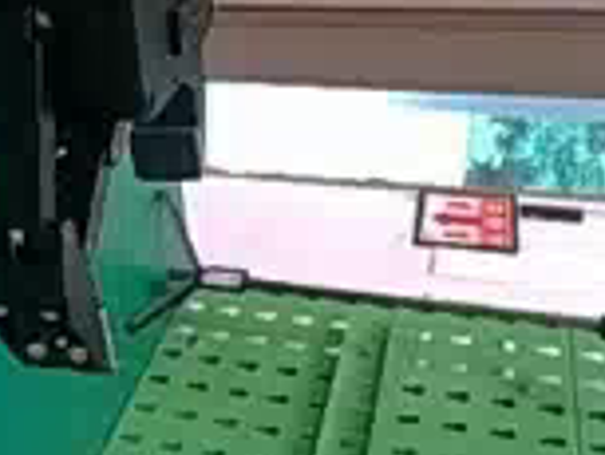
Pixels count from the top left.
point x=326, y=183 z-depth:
175.3 centimetres
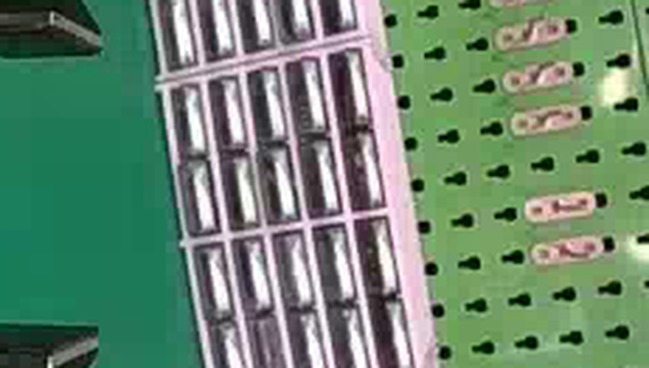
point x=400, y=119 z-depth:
71.7 centimetres
